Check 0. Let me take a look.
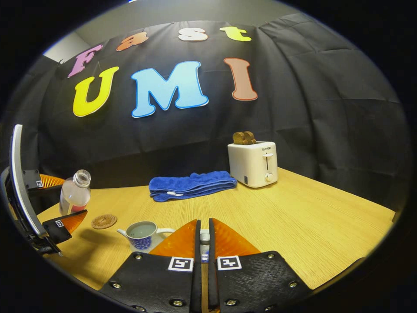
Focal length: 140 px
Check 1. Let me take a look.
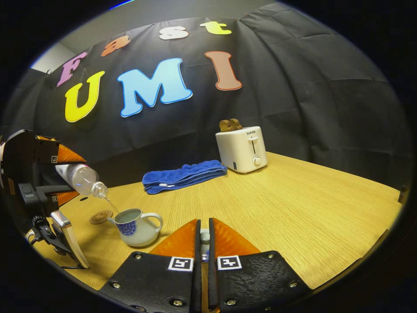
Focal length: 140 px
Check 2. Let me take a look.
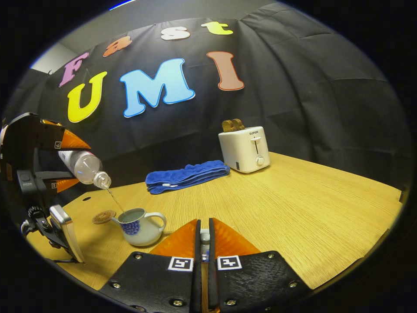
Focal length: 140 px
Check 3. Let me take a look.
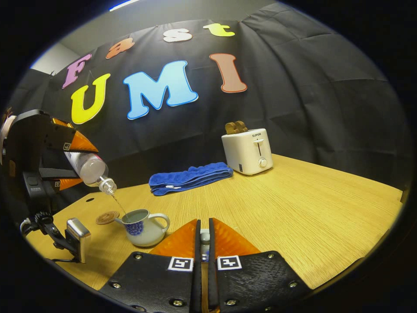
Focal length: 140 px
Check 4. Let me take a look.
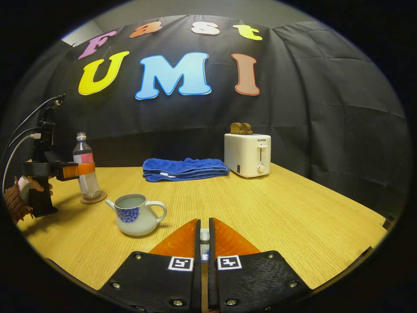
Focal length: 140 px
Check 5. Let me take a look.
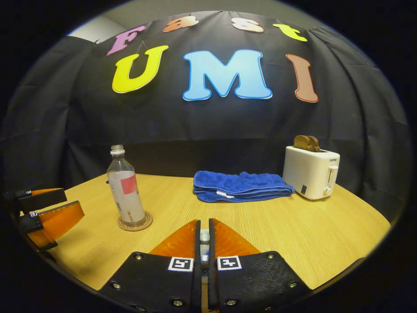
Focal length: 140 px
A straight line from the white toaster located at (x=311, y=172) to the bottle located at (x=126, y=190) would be 49 cm long.
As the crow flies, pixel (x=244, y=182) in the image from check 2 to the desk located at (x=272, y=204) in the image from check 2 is 17 cm.
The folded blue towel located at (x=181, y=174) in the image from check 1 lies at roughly 54 cm from the camera.
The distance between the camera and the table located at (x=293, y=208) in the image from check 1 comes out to 21 cm.
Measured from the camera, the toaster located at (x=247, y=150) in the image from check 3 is 46 cm away.
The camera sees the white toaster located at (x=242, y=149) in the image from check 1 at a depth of 46 cm.
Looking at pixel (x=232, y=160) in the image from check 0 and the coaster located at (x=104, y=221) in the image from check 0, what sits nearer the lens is the coaster located at (x=104, y=221) in the image from check 0.
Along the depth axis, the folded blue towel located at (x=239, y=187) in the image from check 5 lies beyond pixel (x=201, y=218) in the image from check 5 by 14 cm.
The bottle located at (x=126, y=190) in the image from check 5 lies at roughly 23 cm from the camera.
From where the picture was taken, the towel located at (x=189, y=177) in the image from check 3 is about 55 cm away.
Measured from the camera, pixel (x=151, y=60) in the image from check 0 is 56 cm away.
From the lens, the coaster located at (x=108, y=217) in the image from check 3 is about 30 cm away.
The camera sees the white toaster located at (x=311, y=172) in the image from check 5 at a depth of 34 cm.
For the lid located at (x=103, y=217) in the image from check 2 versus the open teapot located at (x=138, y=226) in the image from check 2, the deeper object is the lid.
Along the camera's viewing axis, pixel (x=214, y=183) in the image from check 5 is 47 cm out.
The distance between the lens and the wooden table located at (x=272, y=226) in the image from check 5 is 26 cm.
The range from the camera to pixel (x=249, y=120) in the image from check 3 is 71 cm.
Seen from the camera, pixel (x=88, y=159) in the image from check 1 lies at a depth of 57 cm.
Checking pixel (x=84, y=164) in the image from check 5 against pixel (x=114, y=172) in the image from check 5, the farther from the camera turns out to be pixel (x=84, y=164) in the image from check 5.
